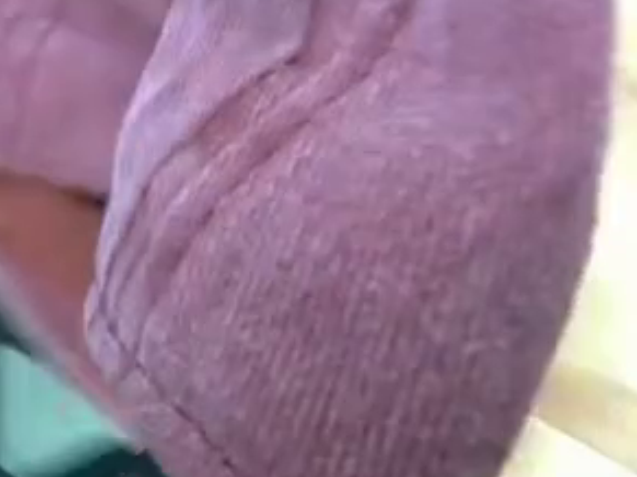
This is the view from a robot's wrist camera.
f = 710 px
Input: How far does pixel (423, 432) lie from the point of view of this shot?
Output: Approx. 7 cm
Input: What's the depth to pixel (388, 187)?
Output: Approx. 8 cm
Input: How far off is the maroon hat at (384, 272) from whoever took this picture?
Output: Approx. 7 cm
Input: how far away is pixel (443, 464) from the camera in this shot
Output: Approx. 7 cm
Input: Could you figure out which of pixel (75, 101) and pixel (609, 440) is farther away?
Output: Pixel (609, 440)
Input: Check: pixel (419, 265) nearer than 20 cm to camera? Write 1 for yes and 0 for no.
Output: 1
